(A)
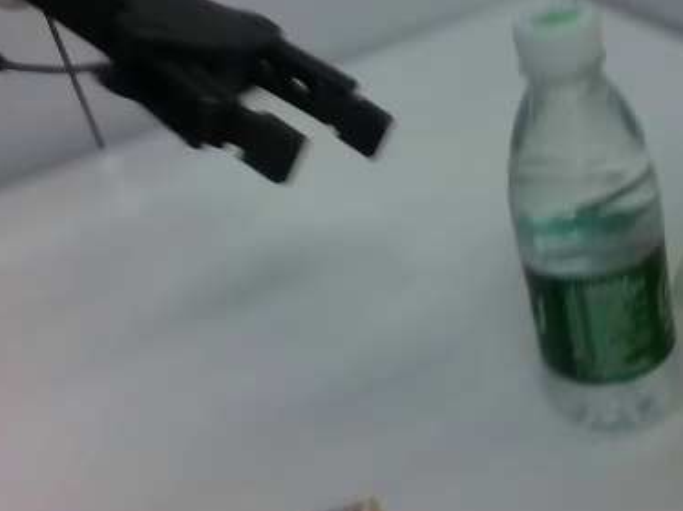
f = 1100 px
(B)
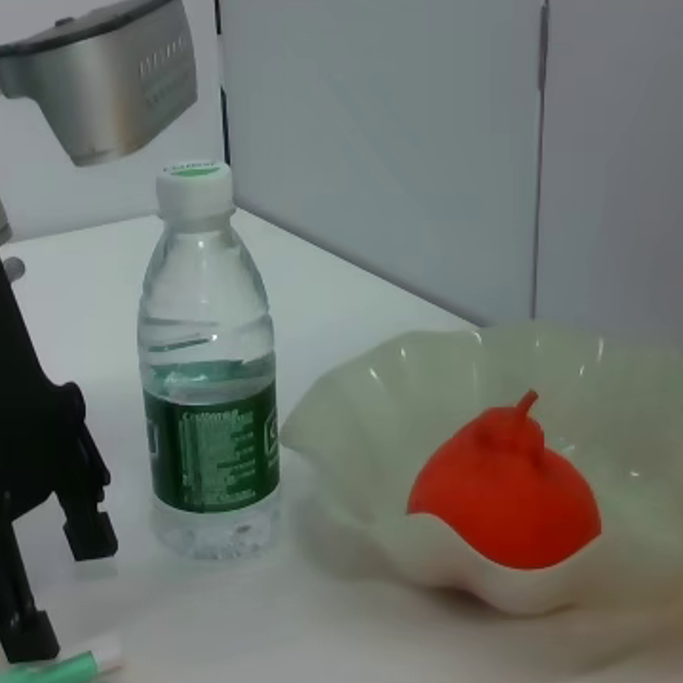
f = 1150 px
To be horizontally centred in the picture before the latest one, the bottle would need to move left.
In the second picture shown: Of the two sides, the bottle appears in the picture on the left.
